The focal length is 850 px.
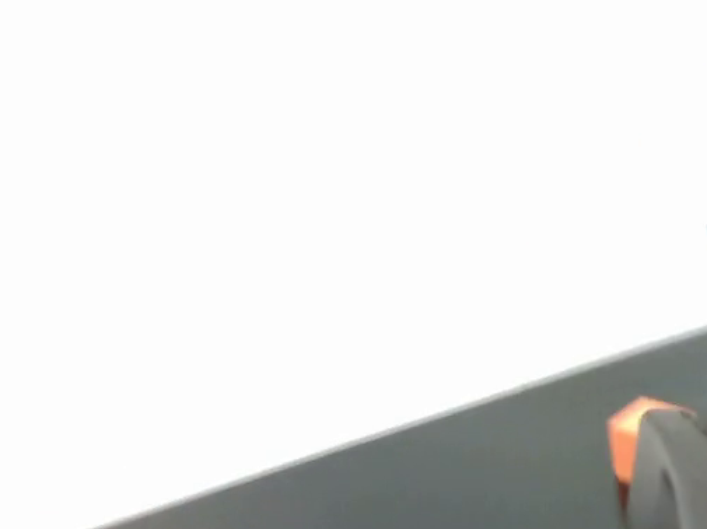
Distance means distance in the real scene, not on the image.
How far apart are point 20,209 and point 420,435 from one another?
311mm

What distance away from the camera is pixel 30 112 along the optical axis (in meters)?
0.531

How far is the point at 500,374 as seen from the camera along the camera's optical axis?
66.0 centimetres

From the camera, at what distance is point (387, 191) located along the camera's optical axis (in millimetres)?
595

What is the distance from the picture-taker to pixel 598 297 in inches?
25.92

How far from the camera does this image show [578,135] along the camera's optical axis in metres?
0.612

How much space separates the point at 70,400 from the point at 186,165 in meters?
0.182

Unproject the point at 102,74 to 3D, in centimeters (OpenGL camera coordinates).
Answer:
(-15.5, 11.8, -53.3)

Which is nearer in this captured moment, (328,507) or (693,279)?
(328,507)

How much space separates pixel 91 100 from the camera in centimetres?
53.6

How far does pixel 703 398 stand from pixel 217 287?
0.338 metres

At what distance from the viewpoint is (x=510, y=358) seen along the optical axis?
65.8cm

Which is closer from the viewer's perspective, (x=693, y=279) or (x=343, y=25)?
(x=343, y=25)

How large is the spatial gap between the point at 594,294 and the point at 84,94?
1.296ft

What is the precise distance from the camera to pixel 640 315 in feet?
2.203

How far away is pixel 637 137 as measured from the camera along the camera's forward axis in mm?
622

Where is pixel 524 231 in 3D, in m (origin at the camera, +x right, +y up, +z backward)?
(0.127, 0.024, -0.627)

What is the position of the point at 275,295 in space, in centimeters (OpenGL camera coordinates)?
(-5.5, -2.2, -60.1)

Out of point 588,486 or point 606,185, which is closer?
point 588,486

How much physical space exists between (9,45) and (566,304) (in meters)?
0.426

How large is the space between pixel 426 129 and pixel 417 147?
0.014 meters
